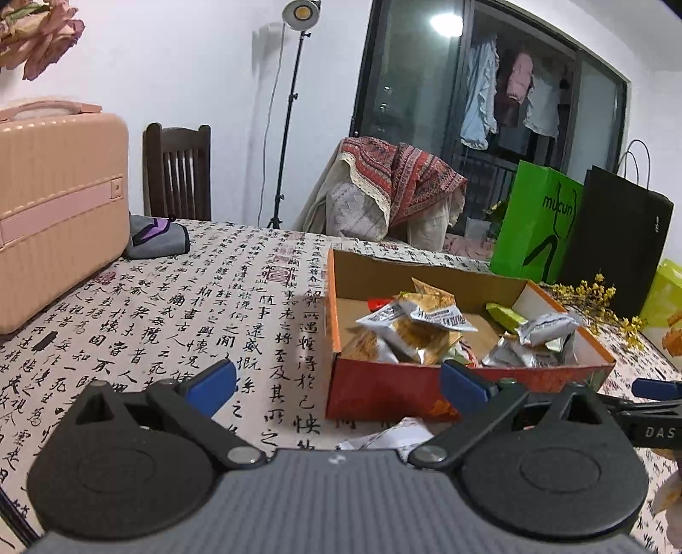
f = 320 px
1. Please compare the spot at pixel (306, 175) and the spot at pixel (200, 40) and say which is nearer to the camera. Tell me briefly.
The spot at pixel (200, 40), I think.
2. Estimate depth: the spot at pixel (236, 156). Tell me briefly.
Roughly 1.52 m from the viewpoint.
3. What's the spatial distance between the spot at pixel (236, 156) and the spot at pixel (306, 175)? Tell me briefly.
Best guess: 0.43 m.
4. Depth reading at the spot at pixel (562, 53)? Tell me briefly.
1.65 m.
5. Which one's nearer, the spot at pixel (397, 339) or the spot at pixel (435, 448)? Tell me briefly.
That's the spot at pixel (435, 448).
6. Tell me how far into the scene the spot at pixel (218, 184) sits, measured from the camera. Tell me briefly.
The spot at pixel (218, 184) sits about 1.35 m away.
